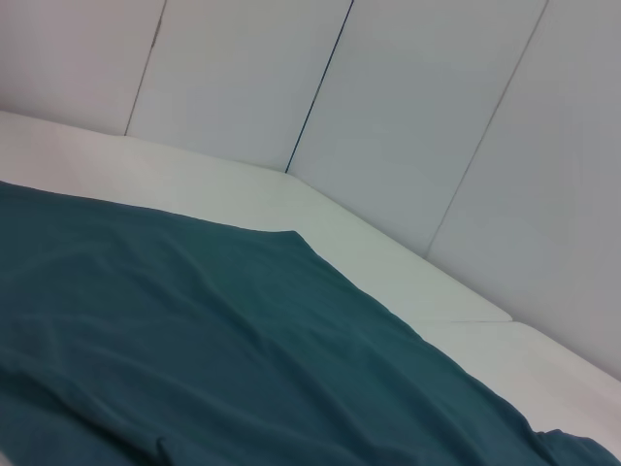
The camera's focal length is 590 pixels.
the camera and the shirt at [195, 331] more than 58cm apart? No
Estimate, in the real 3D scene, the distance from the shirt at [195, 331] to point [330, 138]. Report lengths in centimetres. Approx. 81.5cm
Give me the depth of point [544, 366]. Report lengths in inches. Approx. 29.0in
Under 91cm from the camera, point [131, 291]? Yes
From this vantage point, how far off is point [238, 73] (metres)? Approx. 1.098m
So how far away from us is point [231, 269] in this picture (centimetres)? Approx. 61.9cm
